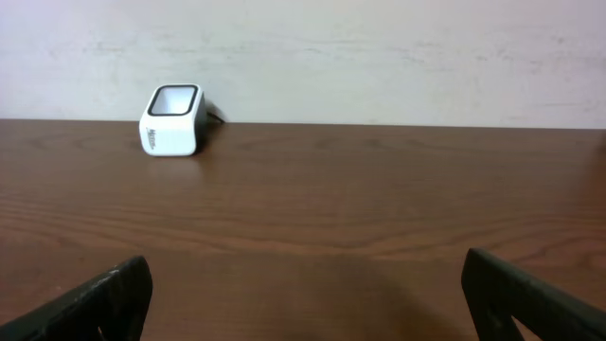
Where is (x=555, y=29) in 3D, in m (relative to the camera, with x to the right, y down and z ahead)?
(0.420, -0.230, 0.502)

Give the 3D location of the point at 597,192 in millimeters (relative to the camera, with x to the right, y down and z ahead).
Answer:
(395, 31, 405)

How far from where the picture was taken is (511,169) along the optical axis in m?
0.46

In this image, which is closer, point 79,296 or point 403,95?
point 79,296

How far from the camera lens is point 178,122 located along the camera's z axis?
0.48m

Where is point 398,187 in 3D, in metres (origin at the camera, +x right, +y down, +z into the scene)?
(0.134, 0.024, 0.421)

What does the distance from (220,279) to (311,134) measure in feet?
1.11

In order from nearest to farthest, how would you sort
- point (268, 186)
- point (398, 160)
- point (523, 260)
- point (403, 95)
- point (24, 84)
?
point (523, 260), point (268, 186), point (398, 160), point (403, 95), point (24, 84)

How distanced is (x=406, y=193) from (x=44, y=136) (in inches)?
25.77

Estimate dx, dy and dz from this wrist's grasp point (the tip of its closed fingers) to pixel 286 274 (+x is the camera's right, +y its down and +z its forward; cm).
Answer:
(-1.3, 6.7, 20.5)

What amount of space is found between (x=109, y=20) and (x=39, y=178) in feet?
0.97

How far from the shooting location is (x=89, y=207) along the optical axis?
39.2 centimetres

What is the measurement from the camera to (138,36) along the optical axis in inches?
21.73

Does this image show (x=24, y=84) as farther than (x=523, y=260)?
Yes

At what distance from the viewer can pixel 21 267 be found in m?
0.31

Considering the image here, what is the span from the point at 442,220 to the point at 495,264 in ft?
1.00

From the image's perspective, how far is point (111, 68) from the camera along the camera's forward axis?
58.5 cm

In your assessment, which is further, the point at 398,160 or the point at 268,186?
the point at 398,160

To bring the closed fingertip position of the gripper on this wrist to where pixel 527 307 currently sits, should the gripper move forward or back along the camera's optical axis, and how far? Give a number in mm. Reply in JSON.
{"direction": "back", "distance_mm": 25}

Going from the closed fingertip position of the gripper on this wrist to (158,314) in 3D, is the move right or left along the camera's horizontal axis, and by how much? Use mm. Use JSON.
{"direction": "left", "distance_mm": 123}

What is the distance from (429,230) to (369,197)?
0.279ft

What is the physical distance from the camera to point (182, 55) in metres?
0.56

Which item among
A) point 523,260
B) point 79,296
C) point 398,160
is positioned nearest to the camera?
point 79,296

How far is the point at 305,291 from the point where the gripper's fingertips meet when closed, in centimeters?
20.3

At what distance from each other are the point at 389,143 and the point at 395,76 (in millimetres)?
128

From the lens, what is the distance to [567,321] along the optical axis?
0.06 meters

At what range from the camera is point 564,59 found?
52.2 centimetres
